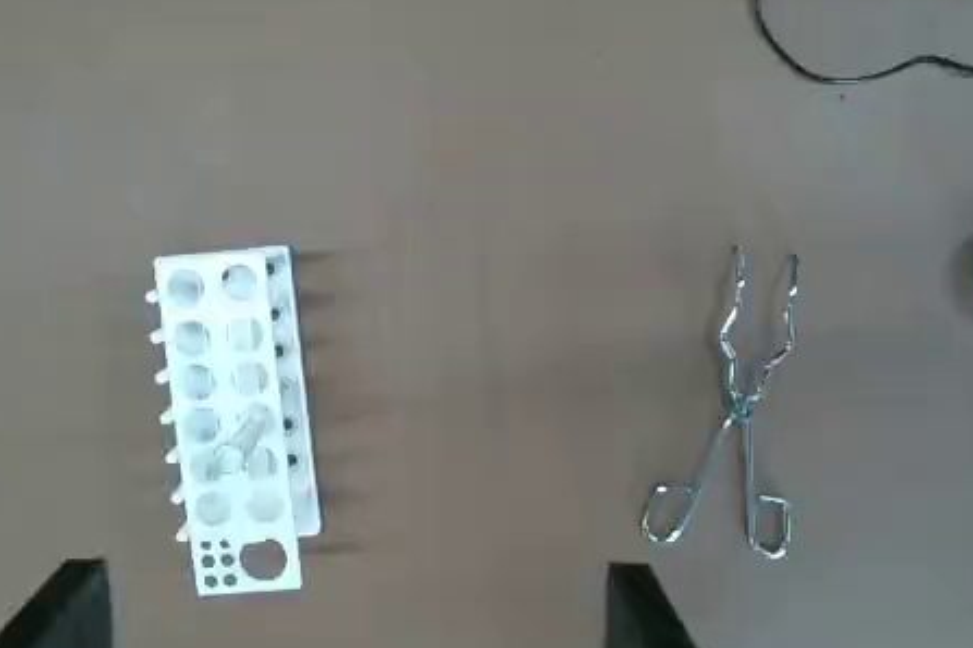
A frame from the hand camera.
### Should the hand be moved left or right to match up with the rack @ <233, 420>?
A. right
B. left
B.

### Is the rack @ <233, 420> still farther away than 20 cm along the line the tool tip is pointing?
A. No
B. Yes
B.

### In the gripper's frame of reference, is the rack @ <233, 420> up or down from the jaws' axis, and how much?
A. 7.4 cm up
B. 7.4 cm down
B.

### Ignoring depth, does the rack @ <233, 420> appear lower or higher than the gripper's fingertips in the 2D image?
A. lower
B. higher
B.

